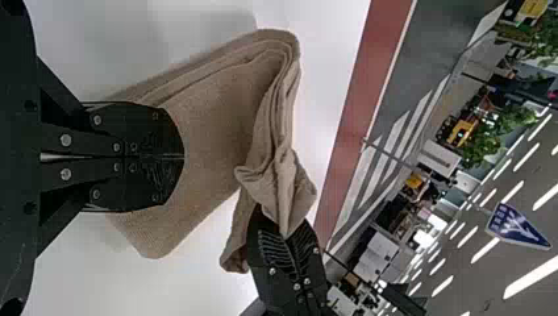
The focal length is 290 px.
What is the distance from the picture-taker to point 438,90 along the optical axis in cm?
556.9

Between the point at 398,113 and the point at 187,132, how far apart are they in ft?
14.44

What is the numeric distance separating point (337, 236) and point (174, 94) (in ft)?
19.73

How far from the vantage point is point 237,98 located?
26.8 cm

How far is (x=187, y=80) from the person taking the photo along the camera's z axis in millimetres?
238

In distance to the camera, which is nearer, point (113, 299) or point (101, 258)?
point (101, 258)

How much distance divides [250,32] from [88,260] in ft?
0.90

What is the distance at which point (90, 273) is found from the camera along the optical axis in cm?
28.9

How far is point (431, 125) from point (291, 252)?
7.63 m

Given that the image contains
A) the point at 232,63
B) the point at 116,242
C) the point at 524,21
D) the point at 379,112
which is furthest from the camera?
the point at 524,21

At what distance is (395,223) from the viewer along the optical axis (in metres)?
8.43

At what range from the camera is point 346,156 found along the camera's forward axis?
3.55m

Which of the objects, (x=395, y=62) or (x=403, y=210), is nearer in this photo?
(x=395, y=62)

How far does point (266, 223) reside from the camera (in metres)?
0.24

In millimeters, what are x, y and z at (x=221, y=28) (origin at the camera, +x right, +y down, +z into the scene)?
(-51, -114, 251)

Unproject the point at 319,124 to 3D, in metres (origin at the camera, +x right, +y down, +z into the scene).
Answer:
(0.069, -0.056, 0.494)

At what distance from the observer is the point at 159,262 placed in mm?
369

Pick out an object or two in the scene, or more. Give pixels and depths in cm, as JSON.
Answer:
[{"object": "layered towel", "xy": [217, 112], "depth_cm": 26.4}]
